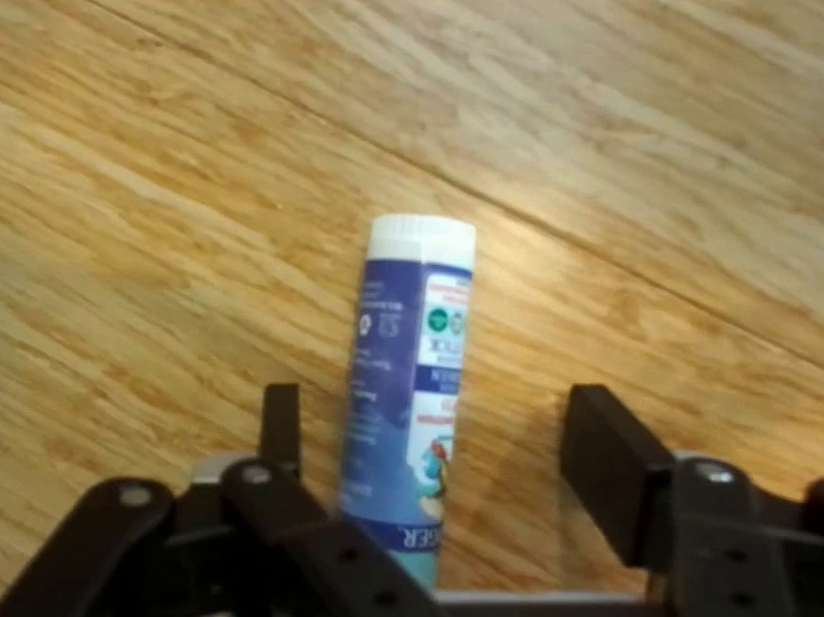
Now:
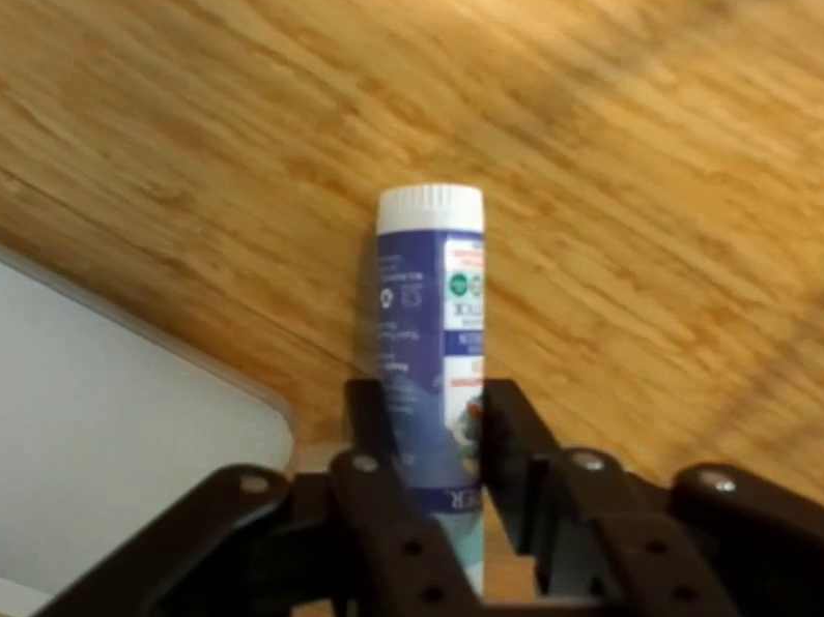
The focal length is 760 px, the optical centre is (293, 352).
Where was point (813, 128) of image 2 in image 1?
[539, 395]
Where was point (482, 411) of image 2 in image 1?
moved
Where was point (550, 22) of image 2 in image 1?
[267, 310]
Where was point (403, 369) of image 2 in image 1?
moved
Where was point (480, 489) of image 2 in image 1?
moved
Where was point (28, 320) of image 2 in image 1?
out of view
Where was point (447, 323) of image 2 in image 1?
moved
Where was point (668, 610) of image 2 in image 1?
on the gripper
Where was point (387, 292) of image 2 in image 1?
moved
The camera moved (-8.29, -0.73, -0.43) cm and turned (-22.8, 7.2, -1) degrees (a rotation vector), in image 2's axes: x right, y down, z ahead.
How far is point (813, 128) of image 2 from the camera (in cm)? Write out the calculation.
Same point in image 1: (539, 395)
Lens distortion: small
With the camera's turn undone = (539, 395) rotated by (22.8, -7.2, 1) degrees = (449, 89)
Disparity in x = 449 - 813 = -364 px
Pixels from centre = 449 - 293 = 156 px
Depth = (focal length * move right - pixels from centre * move ahead) / disparity = (760 * (-8.29) - 156 * (-0.43)) / (-364) = (-6300.4 - (-67.08)) / (-364) = -6233.32 / (-364) = 17.1 cm
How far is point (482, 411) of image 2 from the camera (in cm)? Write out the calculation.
Same point in image 1: it moved, so can't triangulate
Depth ~ 17.1 cm
